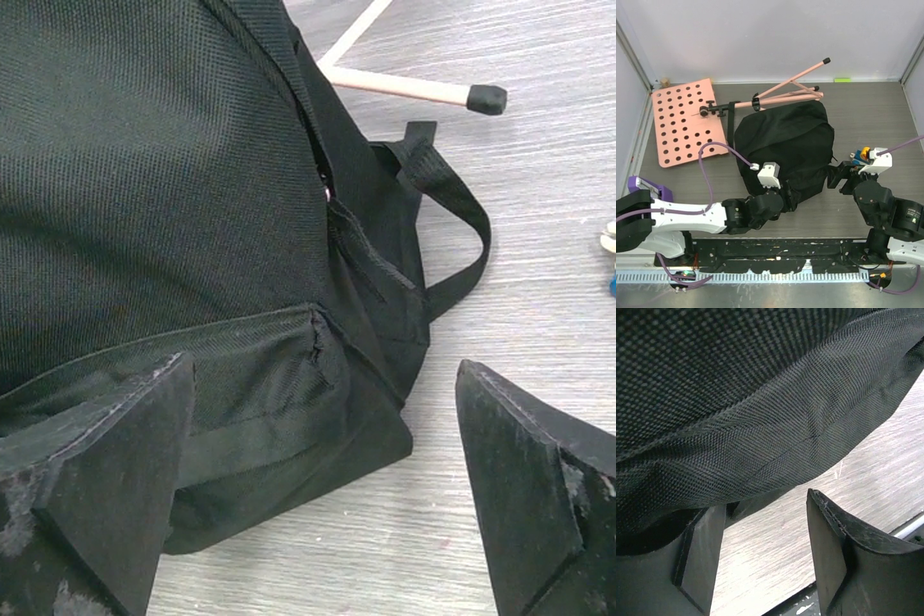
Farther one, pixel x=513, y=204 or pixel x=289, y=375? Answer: My answer is pixel x=513, y=204.
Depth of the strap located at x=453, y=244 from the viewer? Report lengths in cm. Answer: Its depth is about 40.6 centimeters.
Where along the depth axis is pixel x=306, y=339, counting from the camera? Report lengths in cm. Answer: Pixel x=306, y=339 sits about 21.8 centimeters away.
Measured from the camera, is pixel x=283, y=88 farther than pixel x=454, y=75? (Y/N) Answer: N
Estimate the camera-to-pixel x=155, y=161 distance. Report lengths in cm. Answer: It's 16.0 centimeters away.
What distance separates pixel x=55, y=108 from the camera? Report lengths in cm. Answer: Around 15.5 centimeters.
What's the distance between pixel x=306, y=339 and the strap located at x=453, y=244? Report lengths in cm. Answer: Just about 22.5 centimeters.
